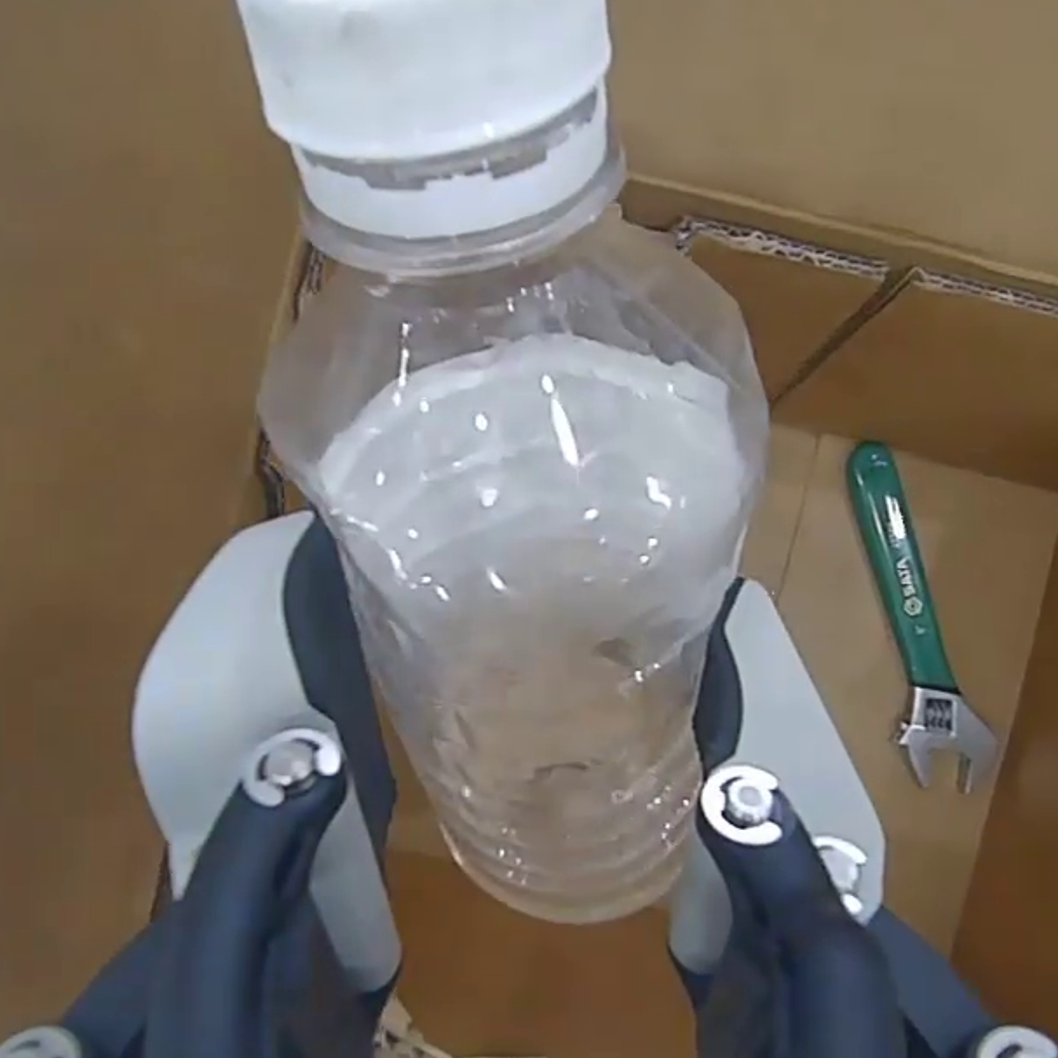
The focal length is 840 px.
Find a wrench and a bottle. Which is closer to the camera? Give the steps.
Wrench: pixel (938, 725), depth ~ 35.6 cm
Bottle: pixel (513, 400), depth ~ 9.4 cm
Depths: 9.4 < 35.6
Closer: bottle
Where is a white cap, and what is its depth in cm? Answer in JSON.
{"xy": [434, 16], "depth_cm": 7.4}
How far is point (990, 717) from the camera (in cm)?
36.7
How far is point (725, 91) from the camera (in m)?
0.169
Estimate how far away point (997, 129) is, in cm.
18.1
